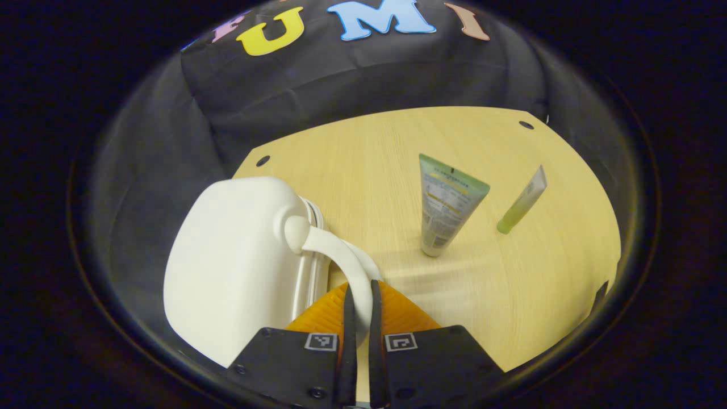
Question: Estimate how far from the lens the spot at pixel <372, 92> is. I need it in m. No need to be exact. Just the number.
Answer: 0.68

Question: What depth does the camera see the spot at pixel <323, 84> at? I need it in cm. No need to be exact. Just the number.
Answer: 66

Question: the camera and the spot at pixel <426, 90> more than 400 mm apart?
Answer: Yes.

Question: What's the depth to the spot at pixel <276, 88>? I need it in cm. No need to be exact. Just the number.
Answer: 66

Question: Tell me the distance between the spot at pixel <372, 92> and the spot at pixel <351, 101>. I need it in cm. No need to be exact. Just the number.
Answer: 12

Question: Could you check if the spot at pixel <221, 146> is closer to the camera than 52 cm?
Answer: No.

